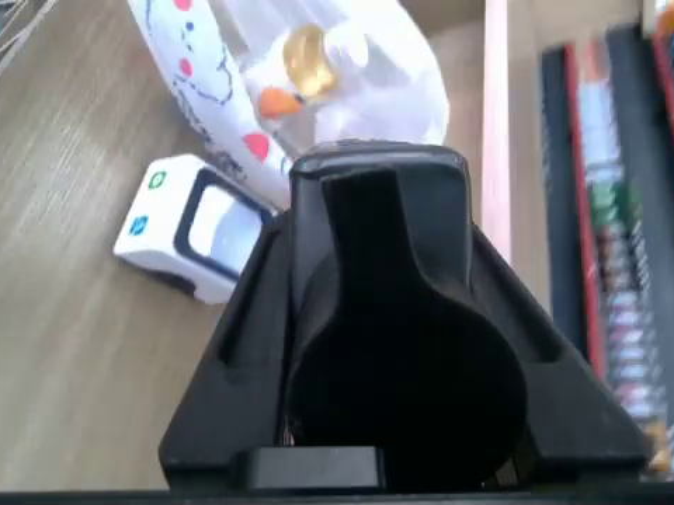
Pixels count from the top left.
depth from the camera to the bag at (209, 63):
35.0 centimeters
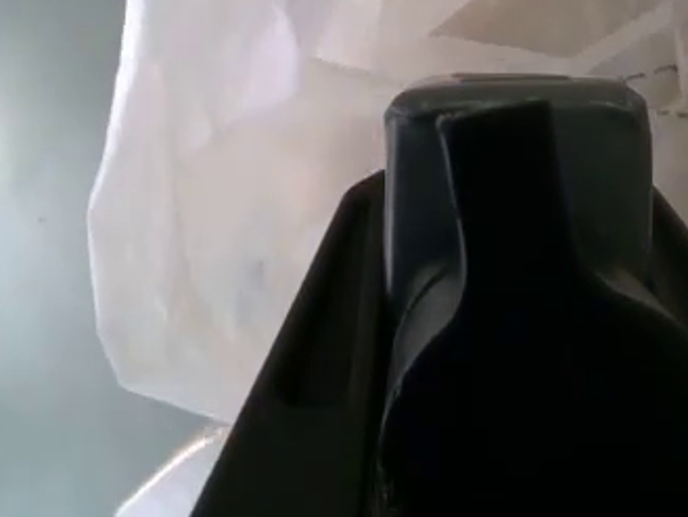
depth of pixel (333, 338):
9.5 centimeters
